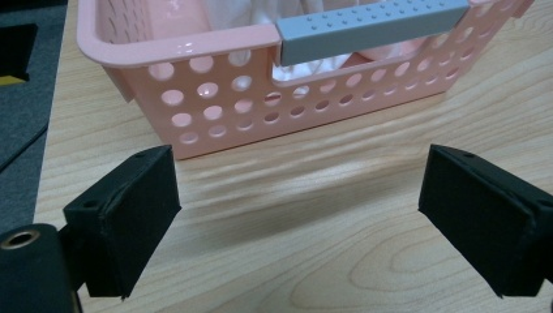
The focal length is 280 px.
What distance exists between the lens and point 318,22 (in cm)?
10.1

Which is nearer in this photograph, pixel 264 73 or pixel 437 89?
pixel 264 73

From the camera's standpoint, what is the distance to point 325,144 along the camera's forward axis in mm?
173

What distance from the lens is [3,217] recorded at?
0.770m

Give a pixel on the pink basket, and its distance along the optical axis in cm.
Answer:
[215,98], 12.8 cm

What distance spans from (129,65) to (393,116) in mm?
157

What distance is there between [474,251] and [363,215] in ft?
0.246

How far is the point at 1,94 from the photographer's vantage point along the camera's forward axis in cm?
100.7

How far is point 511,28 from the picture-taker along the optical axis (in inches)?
9.51

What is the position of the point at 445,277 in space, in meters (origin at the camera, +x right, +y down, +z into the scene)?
(0.081, 0.058, 0.135)

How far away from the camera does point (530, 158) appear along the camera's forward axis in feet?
0.564

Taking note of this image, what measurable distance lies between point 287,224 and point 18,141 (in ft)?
3.698

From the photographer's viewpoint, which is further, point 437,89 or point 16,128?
point 16,128

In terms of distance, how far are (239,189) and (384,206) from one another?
79 mm

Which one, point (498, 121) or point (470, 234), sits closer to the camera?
point (470, 234)

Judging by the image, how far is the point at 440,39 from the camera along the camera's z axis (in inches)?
5.66

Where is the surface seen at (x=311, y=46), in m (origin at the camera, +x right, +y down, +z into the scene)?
(0.012, -0.040, 0.102)

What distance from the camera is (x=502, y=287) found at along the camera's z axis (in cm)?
6.7
